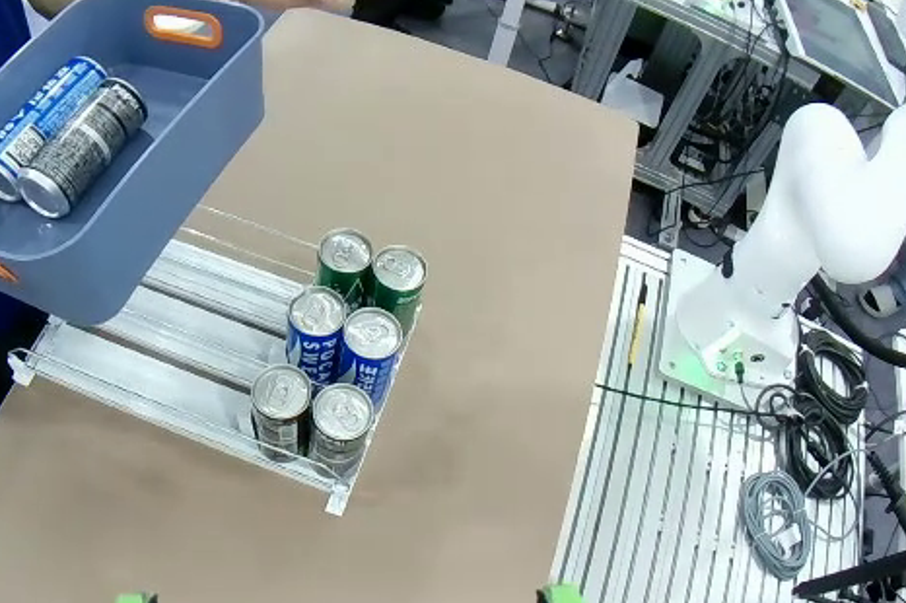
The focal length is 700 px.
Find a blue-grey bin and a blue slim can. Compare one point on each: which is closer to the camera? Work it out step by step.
Blue-grey bin: at (72, 267), depth ≈ 42.0 cm
Blue slim can: at (372, 329), depth ≈ 60.4 cm
Compare the depths: 42.0 < 60.4
Closer: blue-grey bin
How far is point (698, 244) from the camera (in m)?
2.025
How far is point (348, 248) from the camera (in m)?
0.644
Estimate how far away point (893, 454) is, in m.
0.927
